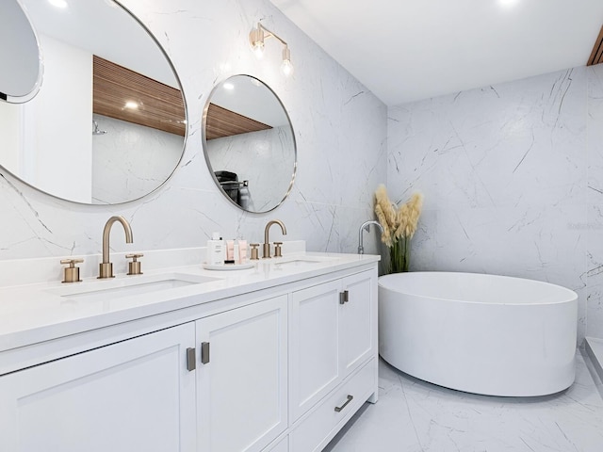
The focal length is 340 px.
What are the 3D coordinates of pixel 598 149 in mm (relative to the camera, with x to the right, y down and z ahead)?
(2451, -633, 2838)

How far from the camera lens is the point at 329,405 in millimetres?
1520

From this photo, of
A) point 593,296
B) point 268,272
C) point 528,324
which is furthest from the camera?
point 593,296

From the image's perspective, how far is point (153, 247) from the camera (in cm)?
138

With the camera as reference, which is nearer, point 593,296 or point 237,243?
point 237,243

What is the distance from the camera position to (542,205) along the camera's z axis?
302 cm

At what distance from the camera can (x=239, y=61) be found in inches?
70.6

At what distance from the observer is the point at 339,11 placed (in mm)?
2111

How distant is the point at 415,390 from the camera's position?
221 centimetres

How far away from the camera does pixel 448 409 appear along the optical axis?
1981 mm

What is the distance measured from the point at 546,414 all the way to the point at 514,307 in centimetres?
59

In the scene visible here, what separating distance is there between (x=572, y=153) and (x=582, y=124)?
249 mm

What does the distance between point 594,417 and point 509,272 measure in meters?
1.45

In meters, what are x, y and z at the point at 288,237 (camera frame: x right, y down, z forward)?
(-0.08, 0.07, 2.16)

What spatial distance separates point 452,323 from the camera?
84.9 inches

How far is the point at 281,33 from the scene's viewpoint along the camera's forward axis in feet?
6.96

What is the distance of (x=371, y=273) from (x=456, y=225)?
1.87m

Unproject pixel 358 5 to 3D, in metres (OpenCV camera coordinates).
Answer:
(0.34, -1.32, 2.05)

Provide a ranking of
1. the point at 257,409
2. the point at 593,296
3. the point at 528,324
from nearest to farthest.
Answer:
the point at 257,409 → the point at 528,324 → the point at 593,296

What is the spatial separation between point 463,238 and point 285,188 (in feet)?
7.03

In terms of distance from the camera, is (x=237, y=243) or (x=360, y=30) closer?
(x=237, y=243)

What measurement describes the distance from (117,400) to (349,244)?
2.31 meters

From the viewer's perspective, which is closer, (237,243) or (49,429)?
(49,429)
